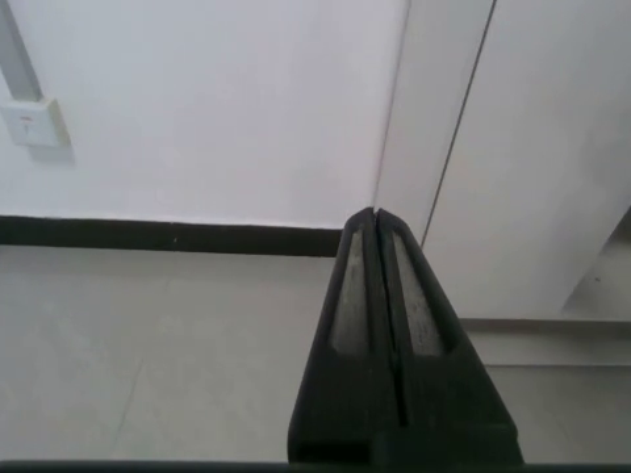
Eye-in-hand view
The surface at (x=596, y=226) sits 47 centimeters from the camera.
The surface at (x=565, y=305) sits 60 centimeters from the camera.
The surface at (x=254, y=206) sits 72 centimeters from the camera.
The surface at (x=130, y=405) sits 58 centimeters from the camera.
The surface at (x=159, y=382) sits 60 centimeters from the camera.
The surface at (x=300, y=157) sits 67 centimeters from the camera.
